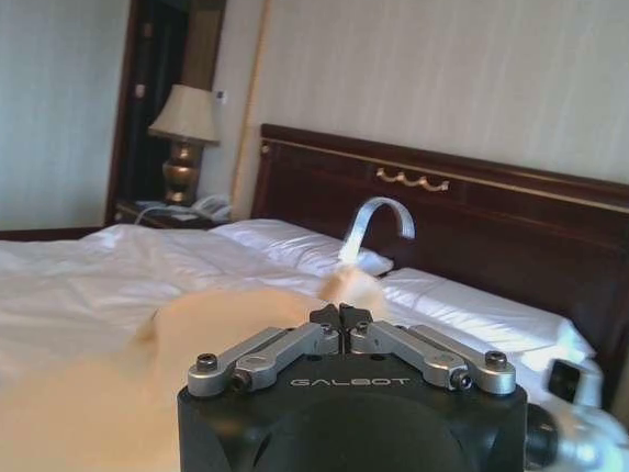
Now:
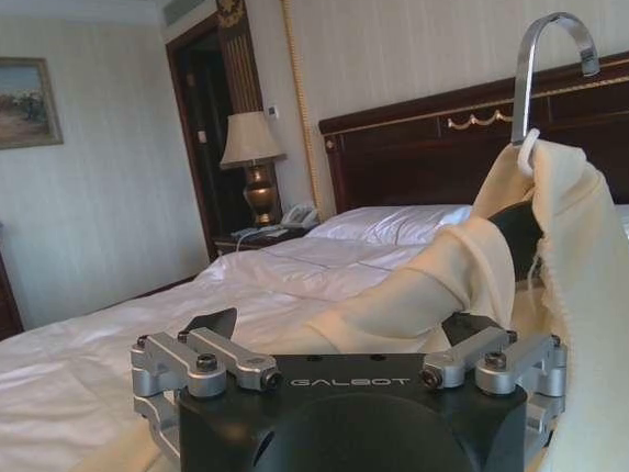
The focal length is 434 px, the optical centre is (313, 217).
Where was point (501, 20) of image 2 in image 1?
[452, 100]
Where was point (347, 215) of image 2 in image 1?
[259, 223]
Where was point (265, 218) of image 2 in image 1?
[177, 197]
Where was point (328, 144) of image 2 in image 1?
[264, 148]
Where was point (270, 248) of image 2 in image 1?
[173, 232]
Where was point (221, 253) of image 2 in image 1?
[119, 217]
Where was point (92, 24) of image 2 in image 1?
out of view
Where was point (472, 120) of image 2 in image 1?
[399, 177]
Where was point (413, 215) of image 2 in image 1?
[319, 244]
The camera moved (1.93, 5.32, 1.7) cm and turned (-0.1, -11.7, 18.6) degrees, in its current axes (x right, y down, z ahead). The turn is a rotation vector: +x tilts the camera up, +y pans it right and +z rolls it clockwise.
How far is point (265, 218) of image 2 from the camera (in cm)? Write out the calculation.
Same point in image 1: (177, 197)
Lens distortion: small
With the camera's turn undone = (177, 197) rotated by (0.1, 11.7, -18.6) degrees = (269, 226)
Disparity in y = 226 − 218 = 8 px, too small to triangulate
Depth by eye ≈ 283.3 cm
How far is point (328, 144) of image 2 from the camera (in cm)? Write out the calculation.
Same point in image 1: (264, 148)
Lens distortion: small
With the camera's turn undone = (264, 148) rotated by (0.1, 11.7, -18.6) degrees = (332, 153)
Disparity in y = 153 − 144 = 9 px, too small to triangulate
Depth by eye ≈ 252.5 cm
